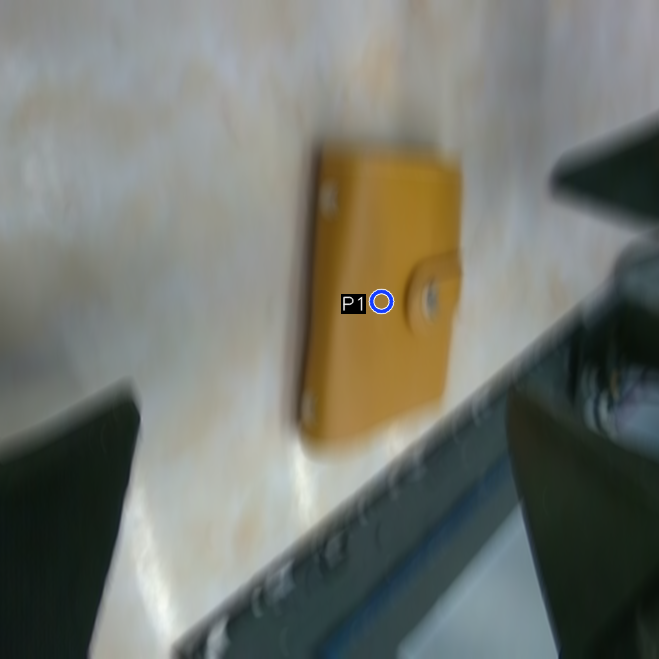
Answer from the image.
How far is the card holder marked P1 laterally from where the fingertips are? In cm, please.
Right: 1.9 centimeters
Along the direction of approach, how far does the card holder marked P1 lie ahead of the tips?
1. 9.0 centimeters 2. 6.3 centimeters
2
